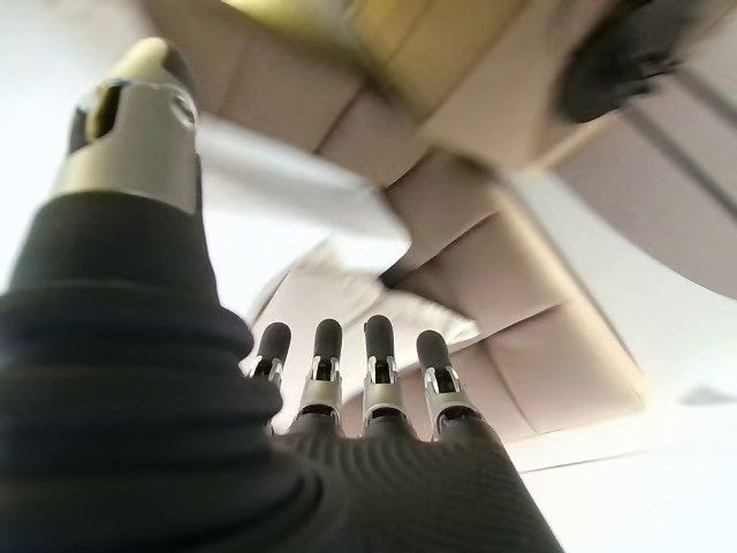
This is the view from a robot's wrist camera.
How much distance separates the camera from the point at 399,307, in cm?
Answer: That's 72.4 centimeters.
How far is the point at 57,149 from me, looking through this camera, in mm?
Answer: Roughly 401 millimeters from the viewpoint.
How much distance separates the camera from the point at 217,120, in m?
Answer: Estimated at 0.564 meters.
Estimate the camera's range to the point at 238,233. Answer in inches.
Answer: It's about 21.8 inches away.
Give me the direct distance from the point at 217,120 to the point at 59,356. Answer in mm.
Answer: It comes to 584 millimeters.
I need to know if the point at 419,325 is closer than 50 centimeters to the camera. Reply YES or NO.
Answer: NO
